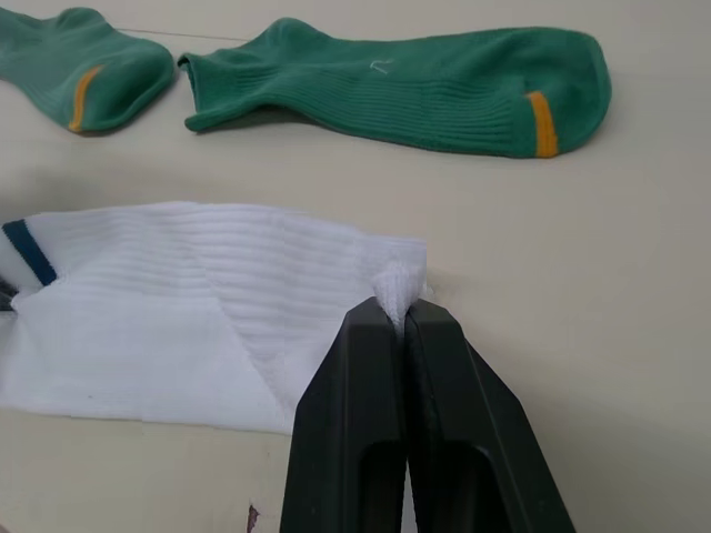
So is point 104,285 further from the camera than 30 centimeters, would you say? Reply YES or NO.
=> NO
